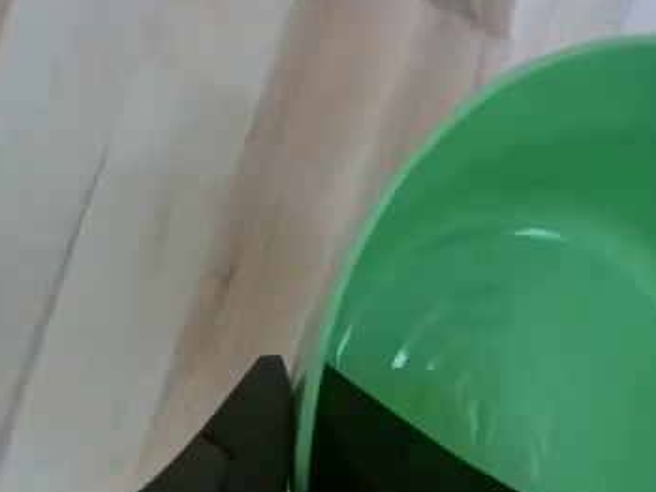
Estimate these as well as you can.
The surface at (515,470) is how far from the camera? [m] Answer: 0.141 m
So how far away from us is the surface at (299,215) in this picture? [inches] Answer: 8.6 in
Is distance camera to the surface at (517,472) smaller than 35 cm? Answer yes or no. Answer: Yes
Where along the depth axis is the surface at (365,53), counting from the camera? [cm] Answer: 22.7 cm
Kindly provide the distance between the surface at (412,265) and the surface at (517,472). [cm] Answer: 5.2 cm
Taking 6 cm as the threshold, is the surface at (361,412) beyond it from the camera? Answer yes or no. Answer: Yes
